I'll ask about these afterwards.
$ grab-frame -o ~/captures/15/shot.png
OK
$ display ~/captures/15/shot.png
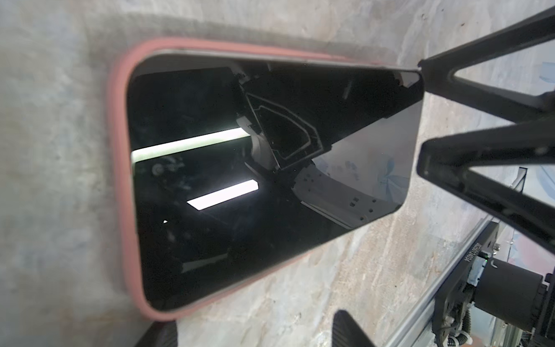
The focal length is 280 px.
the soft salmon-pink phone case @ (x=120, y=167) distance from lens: 7 centimetres
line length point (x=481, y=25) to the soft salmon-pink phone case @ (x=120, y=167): 30 centimetres
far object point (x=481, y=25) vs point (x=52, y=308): Point (x=481, y=25)
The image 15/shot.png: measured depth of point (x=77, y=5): 6 centimetres
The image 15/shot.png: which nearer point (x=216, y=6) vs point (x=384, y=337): Point (x=216, y=6)
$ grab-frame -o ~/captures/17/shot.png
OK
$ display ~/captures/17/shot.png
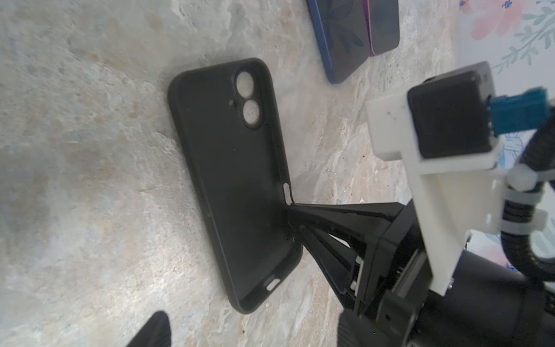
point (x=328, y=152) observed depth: 27 centimetres
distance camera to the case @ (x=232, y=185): 19 centimetres
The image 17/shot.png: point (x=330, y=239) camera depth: 21 centimetres
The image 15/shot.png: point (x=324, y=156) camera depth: 12 centimetres
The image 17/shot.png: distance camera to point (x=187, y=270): 17 centimetres
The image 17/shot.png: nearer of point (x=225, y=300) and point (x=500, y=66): Point (x=225, y=300)
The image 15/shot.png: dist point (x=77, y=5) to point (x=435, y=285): 36 centimetres
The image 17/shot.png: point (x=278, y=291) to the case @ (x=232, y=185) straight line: 10 centimetres
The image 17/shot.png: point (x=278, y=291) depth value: 23 centimetres
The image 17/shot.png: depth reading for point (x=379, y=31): 30 centimetres
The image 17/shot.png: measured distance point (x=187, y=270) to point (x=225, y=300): 4 centimetres
